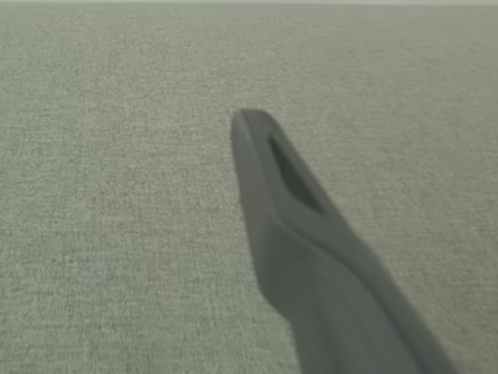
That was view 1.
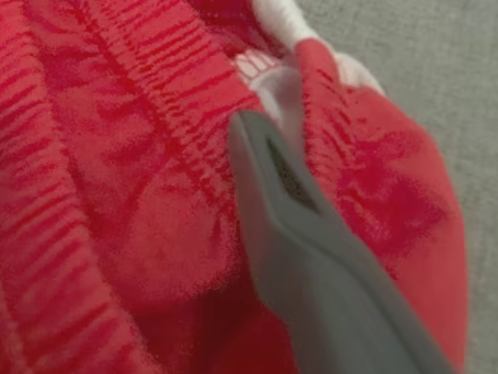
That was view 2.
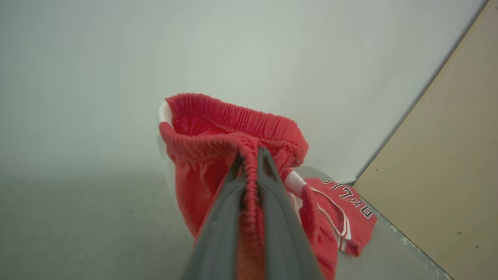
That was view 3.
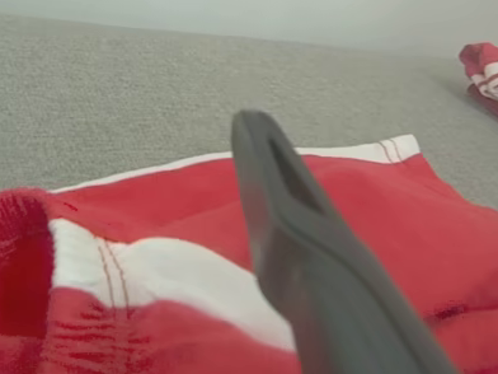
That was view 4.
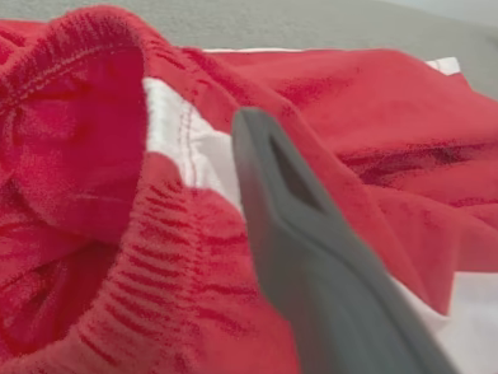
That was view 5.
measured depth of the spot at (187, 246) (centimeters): 12.3
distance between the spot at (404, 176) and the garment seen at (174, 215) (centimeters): 13.8
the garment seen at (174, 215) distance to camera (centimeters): 12.4
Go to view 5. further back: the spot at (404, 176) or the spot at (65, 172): spot at (404, 176)
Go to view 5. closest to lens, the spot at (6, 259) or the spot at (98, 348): spot at (98, 348)
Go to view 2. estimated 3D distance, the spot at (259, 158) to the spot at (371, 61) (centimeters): 7.6
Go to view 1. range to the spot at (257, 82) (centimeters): 34.4
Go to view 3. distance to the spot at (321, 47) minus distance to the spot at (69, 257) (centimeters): 33.7
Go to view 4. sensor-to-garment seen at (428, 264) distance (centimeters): 22.5
